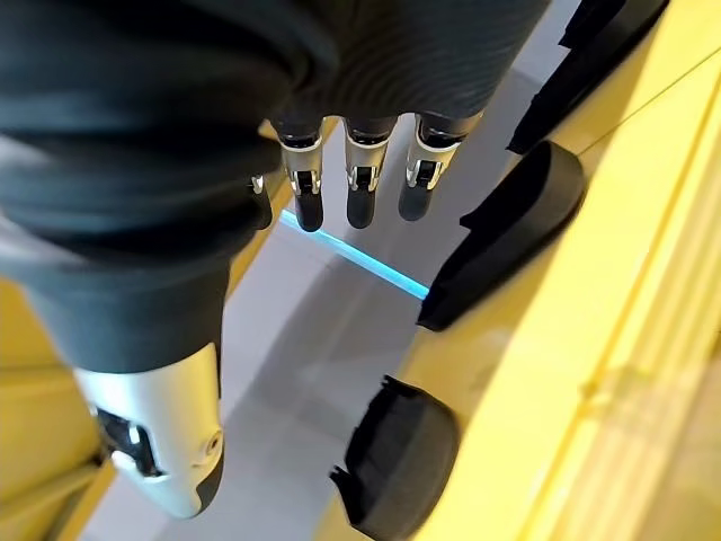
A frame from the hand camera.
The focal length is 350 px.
1. Give me the depth of the point at (211, 452).
a: 0.08 meters b: 0.16 meters
a
2. Is the point at (684, 123) less than 0.1 meters from the camera?
a: No b: Yes
a
3. I'm checking: the point at (478, 34) further than 0.1 meters from the camera?
a: No b: Yes
a
4. Please give distance of the point at (697, 148) from the point at (684, 123).
a: 0.01 meters b: 0.03 meters
b
